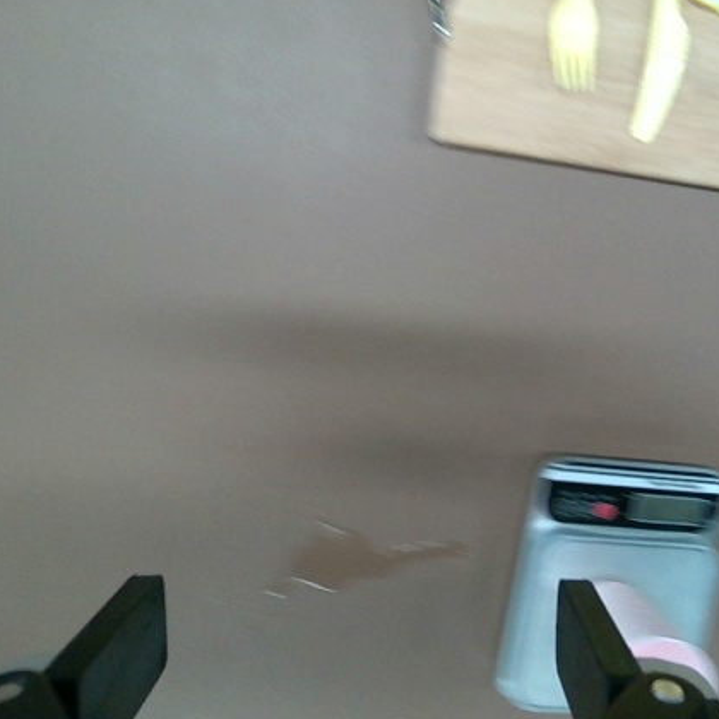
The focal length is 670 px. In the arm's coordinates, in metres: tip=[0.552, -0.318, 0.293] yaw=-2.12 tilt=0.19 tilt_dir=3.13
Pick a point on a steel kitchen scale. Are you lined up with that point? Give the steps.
Steel kitchen scale: pixel (634, 528)
Spot straight below the gripper: (347, 326)
Offset right in the image ≈ 0.203 m
Offset up in the image ≈ -0.154 m
Image right, in the arm's axes = (cos(yaw), sin(yaw)) = (cos(-2.12), sin(-2.12)) = (-0.522, -0.853)
Image up, in the arm's axes = (-sin(yaw), cos(yaw)) = (0.853, -0.522)
Move = offset right * image right + offset up * image up = 0.203 * (-0.522, -0.853) + (-0.154) * (0.853, -0.522) = (-0.237, -0.093) m
Goal = tip + move = (0.552, -0.318) + (-0.237, -0.093) = (0.315, -0.411) m
Length of the move = sqrt((-0.237)^2 + (-0.093)^2) = 0.255 m
Lined up (within 0.02 m)? 0.255 >= 0.02, so no
